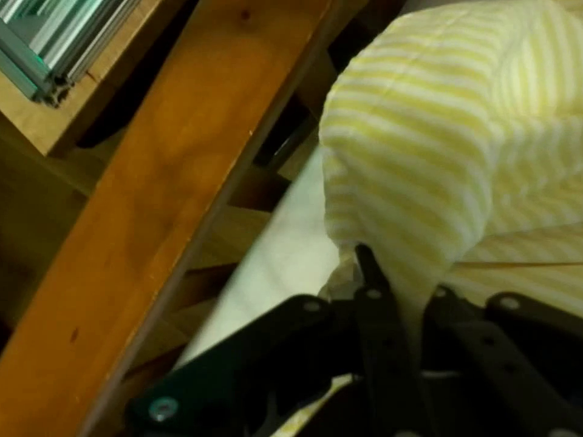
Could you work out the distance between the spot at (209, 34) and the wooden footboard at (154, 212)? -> Roughly 98 mm
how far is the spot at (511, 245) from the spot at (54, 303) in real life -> Roughly 238 mm
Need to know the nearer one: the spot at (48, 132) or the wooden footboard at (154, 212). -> The wooden footboard at (154, 212)
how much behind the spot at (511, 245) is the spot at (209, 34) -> Roughly 53 mm
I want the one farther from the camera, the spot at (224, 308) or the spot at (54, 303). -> The spot at (224, 308)
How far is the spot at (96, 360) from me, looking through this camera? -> Roughly 247 mm
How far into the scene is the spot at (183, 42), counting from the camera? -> Roughly 236 mm
